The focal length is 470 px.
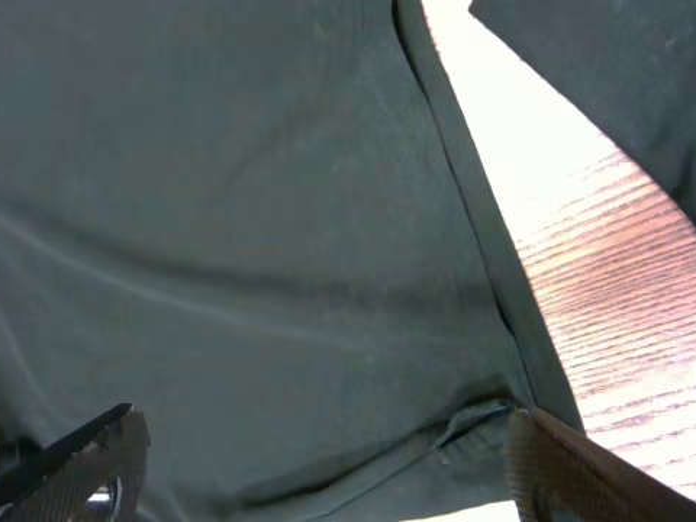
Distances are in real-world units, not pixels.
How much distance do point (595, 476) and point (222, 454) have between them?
280 millimetres

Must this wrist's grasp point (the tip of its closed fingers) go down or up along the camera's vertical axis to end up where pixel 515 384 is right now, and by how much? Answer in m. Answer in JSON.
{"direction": "down", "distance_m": 0.023}

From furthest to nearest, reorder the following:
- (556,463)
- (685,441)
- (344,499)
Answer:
1. (344,499)
2. (685,441)
3. (556,463)

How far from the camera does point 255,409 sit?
0.285 meters

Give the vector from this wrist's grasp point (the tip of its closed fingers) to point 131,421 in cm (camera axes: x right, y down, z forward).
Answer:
(-3.6, -0.4, -0.8)

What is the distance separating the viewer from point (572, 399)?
21.4cm

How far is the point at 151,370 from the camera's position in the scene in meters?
0.313

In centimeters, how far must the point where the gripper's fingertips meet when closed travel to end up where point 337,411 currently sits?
17.4

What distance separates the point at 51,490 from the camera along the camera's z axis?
62 millimetres

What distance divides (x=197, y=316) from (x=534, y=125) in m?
0.213

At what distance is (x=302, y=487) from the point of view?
282 millimetres

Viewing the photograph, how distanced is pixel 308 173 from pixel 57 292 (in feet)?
0.742

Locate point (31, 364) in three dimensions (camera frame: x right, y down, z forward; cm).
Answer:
(-25.6, 8.4, 36.5)

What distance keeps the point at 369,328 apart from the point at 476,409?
0.211 ft

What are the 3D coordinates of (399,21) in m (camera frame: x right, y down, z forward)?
(0.023, -0.107, 0.209)

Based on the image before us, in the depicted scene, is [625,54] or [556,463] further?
[625,54]

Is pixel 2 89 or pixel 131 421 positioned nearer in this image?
pixel 131 421

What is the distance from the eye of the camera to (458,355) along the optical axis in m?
0.229

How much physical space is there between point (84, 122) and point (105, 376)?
178mm

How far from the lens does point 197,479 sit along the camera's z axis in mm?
316

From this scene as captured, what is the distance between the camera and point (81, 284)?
32.4 cm

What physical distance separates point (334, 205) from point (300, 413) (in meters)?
0.123

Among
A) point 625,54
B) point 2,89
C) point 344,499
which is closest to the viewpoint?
point 625,54

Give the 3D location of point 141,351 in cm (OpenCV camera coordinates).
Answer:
(-14.1, 6.2, 31.3)

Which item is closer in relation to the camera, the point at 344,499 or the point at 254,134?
the point at 254,134

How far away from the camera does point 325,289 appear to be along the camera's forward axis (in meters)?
0.250

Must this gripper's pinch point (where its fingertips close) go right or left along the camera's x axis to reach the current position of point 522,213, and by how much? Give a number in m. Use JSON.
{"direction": "right", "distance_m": 0.080}
